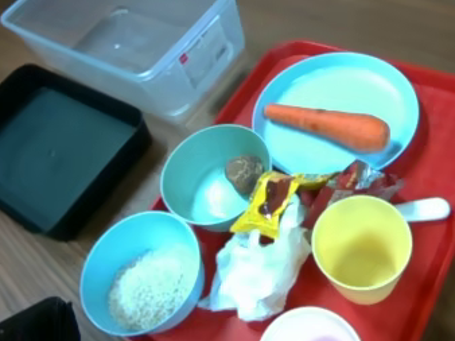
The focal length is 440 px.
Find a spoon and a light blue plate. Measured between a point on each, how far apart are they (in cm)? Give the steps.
Spoon: at (424, 209), depth ≈ 41.7 cm
Light blue plate: at (341, 81), depth ≈ 53.4 cm
Difference across the image ≈ 15.6 cm
Depth difference = 53.4 − 41.7 = 11.7 cm
Straight-line distance = √(difference across the image² + depth difference²) = √(15.6² + 11.7²) = 19.5 cm
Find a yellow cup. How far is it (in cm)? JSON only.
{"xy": [361, 231], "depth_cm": 38.0}
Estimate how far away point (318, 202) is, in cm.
36.0
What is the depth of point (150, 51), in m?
0.654
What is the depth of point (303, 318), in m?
0.322
